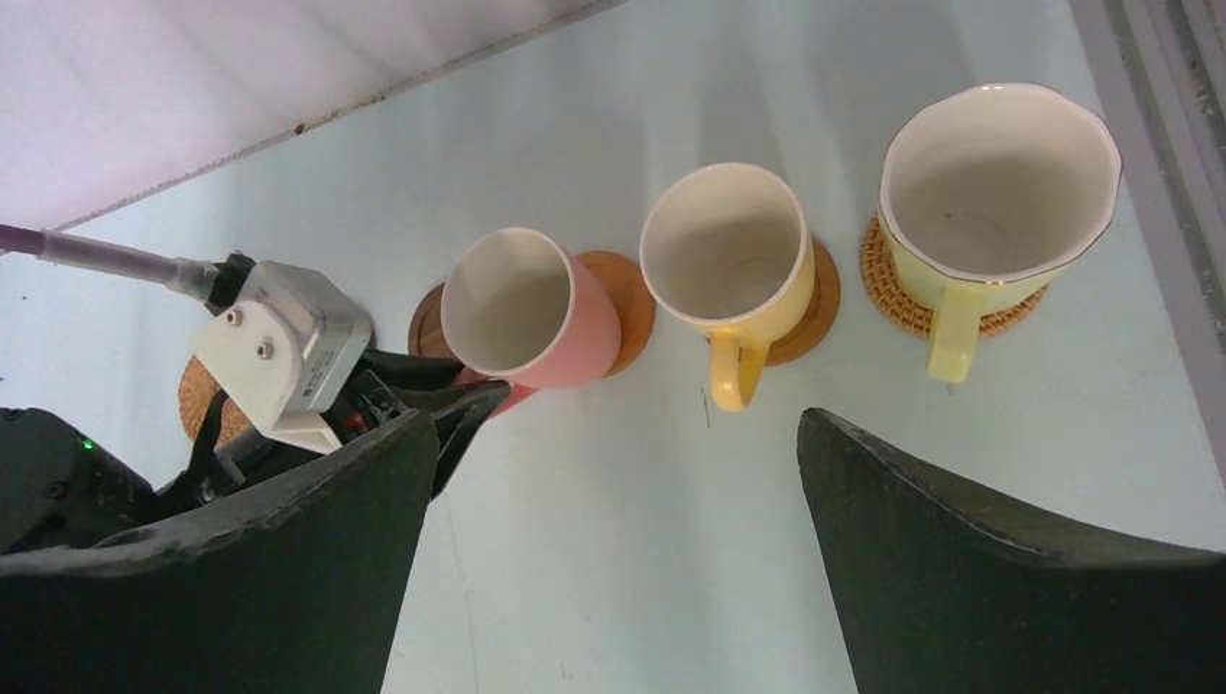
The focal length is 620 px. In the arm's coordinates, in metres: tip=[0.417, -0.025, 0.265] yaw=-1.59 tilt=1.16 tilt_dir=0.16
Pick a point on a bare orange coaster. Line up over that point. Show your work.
Bare orange coaster: pixel (615, 271)
Spot straight below the gripper: (779, 469)
Gap right in the picture: about -0.102 m
Gap up in the picture: about 0.135 m
Picture right, in the arm's axes = (cos(yaw), sin(yaw)) = (cos(-1.59), sin(-1.59)) = (-0.019, -1.000)
Picture up, in the arm's axes = (-sin(yaw), cos(yaw)) = (1.000, -0.019)
Move = gap right * picture right + gap up * picture up = -0.102 * (-0.019, -1.000) + 0.135 * (1.000, -0.019) = (0.137, 0.099) m
Target = tip + move = (0.417, -0.025) + (0.137, 0.099) = (0.554, 0.074) m
Length of the move = sqrt(0.137^2 + 0.099^2) = 0.169 m
Already lined up (within 0.02 m)? 0.169 >= 0.02, so no
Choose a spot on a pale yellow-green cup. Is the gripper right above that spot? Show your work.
Pale yellow-green cup: pixel (1002, 158)
Spot straight below the gripper: (779, 469)
Gap right in the picture: about 0.121 m
Gap up in the picture: about 0.130 m
Picture right, in the arm's axes = (cos(yaw), sin(yaw)) = (cos(-1.59), sin(-1.59)) = (-0.019, -1.000)
Picture up, in the arm's axes = (-sin(yaw), cos(yaw)) = (1.000, -0.019)
Move = gap right * picture right + gap up * picture up = 0.121 * (-0.019, -1.000) + 0.130 * (1.000, -0.019) = (0.128, -0.123) m
Target = tip + move = (0.417, -0.025) + (0.128, -0.123) = (0.545, -0.148) m
Length of the move = sqrt(0.128^2 + (-0.123)^2) = 0.178 m
Lined up (within 0.02 m)? 0.178 >= 0.02, so no
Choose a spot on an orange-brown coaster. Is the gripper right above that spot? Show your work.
Orange-brown coaster: pixel (875, 266)
Spot straight below the gripper: (779, 469)
Gap right in the picture: about 0.064 m
Gap up in the picture: about 0.114 m
Picture right, in the arm's axes = (cos(yaw), sin(yaw)) = (cos(-1.59), sin(-1.59)) = (-0.019, -1.000)
Picture up, in the arm's axes = (-sin(yaw), cos(yaw)) = (1.000, -0.019)
Move = gap right * picture right + gap up * picture up = 0.064 * (-0.019, -1.000) + 0.114 * (1.000, -0.019) = (0.113, -0.066) m
Target = tip + move = (0.417, -0.025) + (0.113, -0.066) = (0.530, -0.091) m
Length of the move = sqrt(0.113^2 + (-0.066)^2) = 0.131 m
Lined up (within 0.02 m)? 0.131 >= 0.02, so no
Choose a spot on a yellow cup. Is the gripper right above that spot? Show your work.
Yellow cup: pixel (726, 246)
Spot straight below the gripper: (779, 469)
Gap right in the picture: about -0.013 m
Gap up in the picture: about 0.122 m
Picture right, in the arm's axes = (cos(yaw), sin(yaw)) = (cos(-1.59), sin(-1.59)) = (-0.019, -1.000)
Picture up, in the arm's axes = (-sin(yaw), cos(yaw)) = (1.000, -0.019)
Move = gap right * picture right + gap up * picture up = -0.013 * (-0.019, -1.000) + 0.122 * (1.000, -0.019) = (0.122, 0.011) m
Target = tip + move = (0.417, -0.025) + (0.122, 0.011) = (0.539, -0.014) m
Length of the move = sqrt(0.122^2 + 0.011^2) = 0.122 m
Lined up (within 0.02 m)? 0.122 >= 0.02, so no
